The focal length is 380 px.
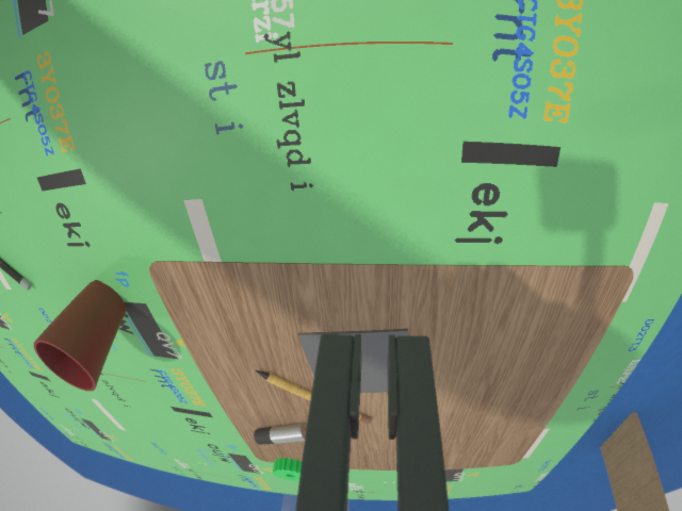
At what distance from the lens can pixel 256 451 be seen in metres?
0.484

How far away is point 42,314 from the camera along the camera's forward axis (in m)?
0.356

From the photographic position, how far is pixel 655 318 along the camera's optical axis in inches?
10.18

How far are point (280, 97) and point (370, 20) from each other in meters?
0.062

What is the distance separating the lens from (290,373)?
1.123 ft

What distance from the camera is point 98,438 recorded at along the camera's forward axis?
60.5 cm

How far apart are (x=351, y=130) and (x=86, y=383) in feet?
0.993

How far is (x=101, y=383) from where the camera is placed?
0.432 metres

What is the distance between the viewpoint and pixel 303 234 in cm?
24.5

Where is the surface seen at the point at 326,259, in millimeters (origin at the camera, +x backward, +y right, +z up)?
(-255, -10, -3)

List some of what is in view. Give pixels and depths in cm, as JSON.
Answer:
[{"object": "cup", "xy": [82, 335], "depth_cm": 25.3}, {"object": "pen", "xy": [298, 390], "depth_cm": 34.9}, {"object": "battery", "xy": [280, 433], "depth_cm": 39.9}, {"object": "gear", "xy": [287, 468], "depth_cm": 47.2}]

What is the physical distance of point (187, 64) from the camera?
18.2 cm

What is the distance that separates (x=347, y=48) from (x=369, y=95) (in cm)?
2.8

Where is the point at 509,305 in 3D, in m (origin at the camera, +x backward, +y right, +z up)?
(-0.262, 0.126, -0.038)

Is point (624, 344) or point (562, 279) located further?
point (624, 344)

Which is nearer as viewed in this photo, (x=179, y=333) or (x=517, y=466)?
(x=179, y=333)

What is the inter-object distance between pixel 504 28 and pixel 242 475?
0.699 m
